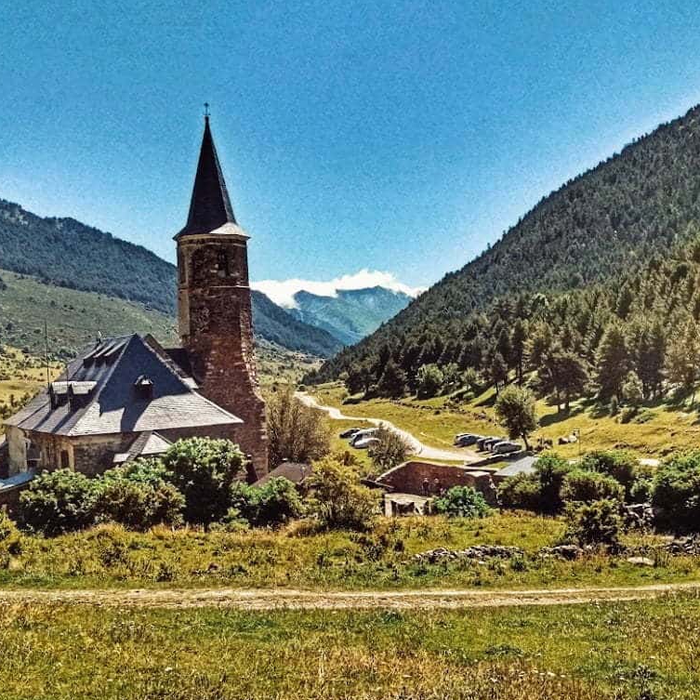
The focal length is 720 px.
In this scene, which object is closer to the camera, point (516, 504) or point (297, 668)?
point (297, 668)

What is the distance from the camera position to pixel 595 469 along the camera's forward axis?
147 feet

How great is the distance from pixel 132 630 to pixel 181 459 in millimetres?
18742

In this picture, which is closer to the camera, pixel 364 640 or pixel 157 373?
pixel 364 640

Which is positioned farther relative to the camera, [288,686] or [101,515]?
[101,515]

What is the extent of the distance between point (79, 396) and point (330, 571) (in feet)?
82.0

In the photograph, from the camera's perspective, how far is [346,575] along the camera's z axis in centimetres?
2082

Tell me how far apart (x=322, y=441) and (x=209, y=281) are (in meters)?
20.4

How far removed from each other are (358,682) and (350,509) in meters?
18.1

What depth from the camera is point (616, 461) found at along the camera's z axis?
45.3 metres

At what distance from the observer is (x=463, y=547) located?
26320 mm

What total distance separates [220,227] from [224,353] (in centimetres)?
799

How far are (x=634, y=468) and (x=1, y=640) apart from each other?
135 ft

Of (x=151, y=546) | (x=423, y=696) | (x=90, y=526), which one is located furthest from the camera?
(x=90, y=526)

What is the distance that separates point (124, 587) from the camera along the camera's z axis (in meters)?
18.8

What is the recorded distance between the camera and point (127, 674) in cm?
1111

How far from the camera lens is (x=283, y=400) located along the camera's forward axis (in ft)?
203

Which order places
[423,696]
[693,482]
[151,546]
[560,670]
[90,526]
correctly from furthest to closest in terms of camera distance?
[693,482]
[90,526]
[151,546]
[560,670]
[423,696]

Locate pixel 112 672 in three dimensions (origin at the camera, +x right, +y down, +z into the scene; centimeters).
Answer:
(-370, 504, 1121)

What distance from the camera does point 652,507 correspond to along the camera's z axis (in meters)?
36.6

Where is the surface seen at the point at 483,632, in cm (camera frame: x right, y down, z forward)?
(281, 593, 1498)

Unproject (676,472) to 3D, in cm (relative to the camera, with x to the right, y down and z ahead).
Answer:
(1600, 602, 3509)

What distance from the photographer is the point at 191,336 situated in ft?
151
